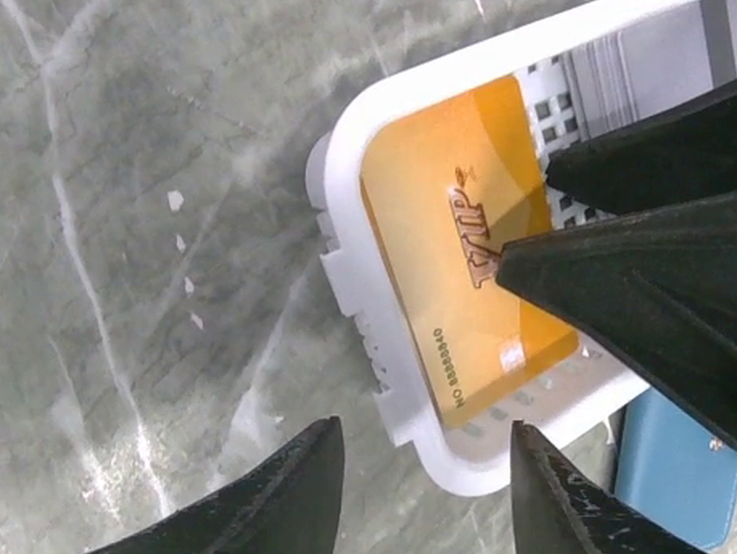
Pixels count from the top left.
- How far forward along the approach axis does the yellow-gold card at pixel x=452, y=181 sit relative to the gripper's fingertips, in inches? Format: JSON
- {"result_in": 2.8}
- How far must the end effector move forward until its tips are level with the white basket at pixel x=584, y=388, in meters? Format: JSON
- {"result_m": 0.041}
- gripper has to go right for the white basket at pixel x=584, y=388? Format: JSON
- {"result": true}
